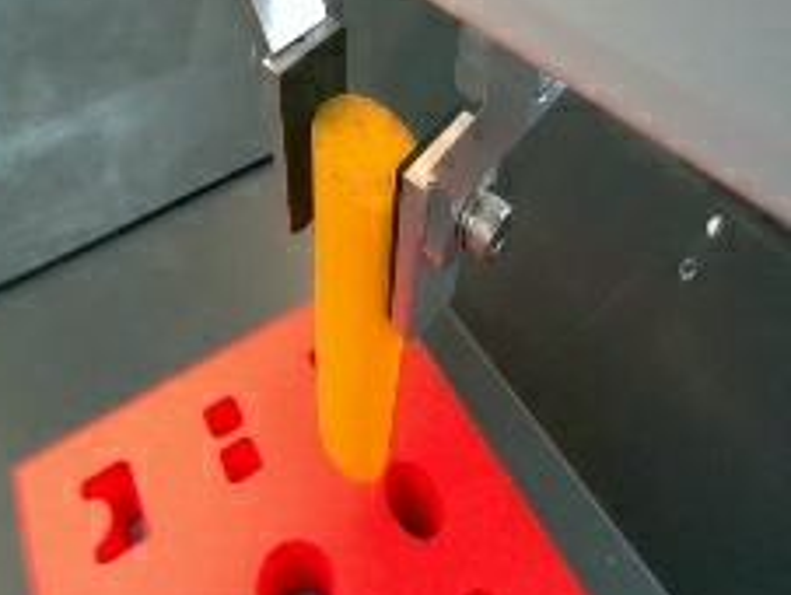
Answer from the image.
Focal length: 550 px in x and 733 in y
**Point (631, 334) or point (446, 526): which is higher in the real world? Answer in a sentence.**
Of point (631, 334) and point (446, 526), point (631, 334) is higher.

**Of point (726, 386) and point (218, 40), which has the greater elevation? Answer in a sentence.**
Of point (726, 386) and point (218, 40), point (726, 386) is higher.

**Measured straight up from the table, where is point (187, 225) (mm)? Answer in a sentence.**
Relative to the table, the height of point (187, 225) is 0 mm.

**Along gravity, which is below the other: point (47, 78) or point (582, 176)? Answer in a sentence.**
The one that's lower is point (47, 78).

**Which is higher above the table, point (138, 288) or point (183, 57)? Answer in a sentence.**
The one that's higher is point (183, 57).

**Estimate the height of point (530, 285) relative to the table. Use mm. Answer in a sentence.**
Point (530, 285) is 51 mm above the table.

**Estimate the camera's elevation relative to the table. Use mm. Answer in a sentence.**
The lens's height over the table is 304 mm.

